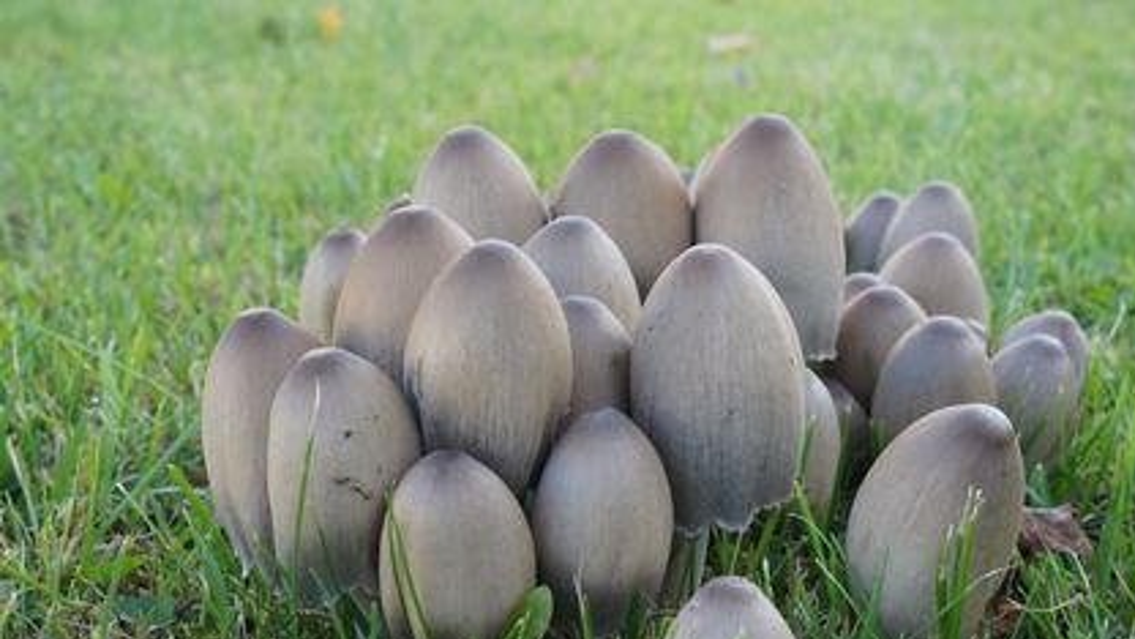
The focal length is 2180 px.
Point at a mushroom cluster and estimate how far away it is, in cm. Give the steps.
Position in the image: (637, 402)
Edge pixels: (203, 419), (1079, 386)
Span in the image = sqrt((1079 - 203)**2 + (419 - 386)**2) = 877 px
Real span ~ 20.3 cm
Distance from the camera = focal length * real span / span in the image = 2180 * 20.3 / 877 = 50.5 cm
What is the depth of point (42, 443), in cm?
61.2
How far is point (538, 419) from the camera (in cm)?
49.8
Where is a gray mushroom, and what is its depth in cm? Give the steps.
Position in the image: (718, 389)
Edge pixels: (705, 247), (732, 528)
Span in the image = sqrt((732 - 705)**2 + (528 - 247)**2) = 282 px
Real span ~ 6.6 cm
Distance from the camera = focal length * real span / span in the image = 2180 * 6.6 / 282 = 51.0 cm
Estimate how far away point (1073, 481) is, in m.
0.60
